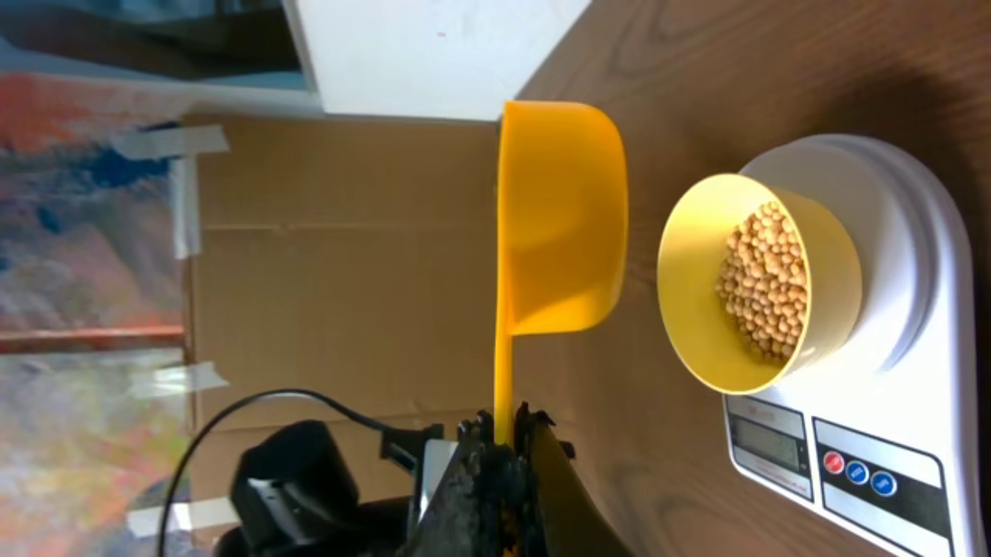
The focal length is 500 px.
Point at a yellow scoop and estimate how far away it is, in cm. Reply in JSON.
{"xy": [562, 161], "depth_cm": 10.7}
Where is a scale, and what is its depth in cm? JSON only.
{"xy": [852, 438], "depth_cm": 26.5}
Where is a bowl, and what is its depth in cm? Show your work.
Position in the image: (728, 195)
Edges: (706, 180), (800, 368)
Span in pixels = √((800 − 706)² + (368 − 180)²) = 210 px
Physical span ≈ 11.0 cm
Distance = focal length × physical span ÷ span in pixels = 500 × 11.0 ÷ 210 = 26.2 cm
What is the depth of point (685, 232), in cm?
31.3
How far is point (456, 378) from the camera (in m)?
1.04
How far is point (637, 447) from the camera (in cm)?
52.6
